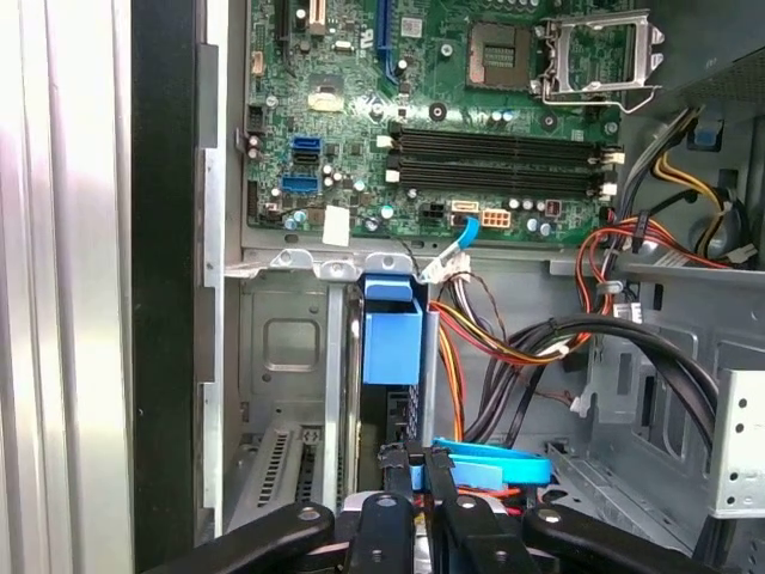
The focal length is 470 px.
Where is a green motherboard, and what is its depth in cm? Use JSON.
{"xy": [395, 113], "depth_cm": 30.5}
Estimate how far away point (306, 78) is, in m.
0.298
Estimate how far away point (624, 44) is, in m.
0.308
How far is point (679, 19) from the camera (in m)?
0.276
